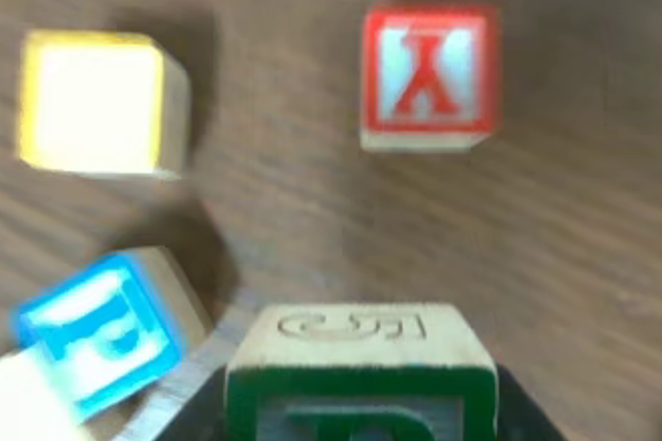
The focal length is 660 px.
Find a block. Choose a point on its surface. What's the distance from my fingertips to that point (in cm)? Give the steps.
Where the fingertips would meet: at (341, 407), depth ≈ 9.5 cm
Block: at (363, 379), depth ≈ 7.3 cm
Forward = object depth − fingertip depth = 7.3 − 9.5 = -2.2 cm
Right of the fingertips ≈ 0.3 cm
Down from the fingertips ≈ -1.1 cm
Distance = √(forward² + right² + down²) = √((-2.2)² + 0.3² + (-1.1)²) = 2.5 cm
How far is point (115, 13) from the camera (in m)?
0.185
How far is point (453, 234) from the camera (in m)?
0.180
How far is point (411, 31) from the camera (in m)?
0.153
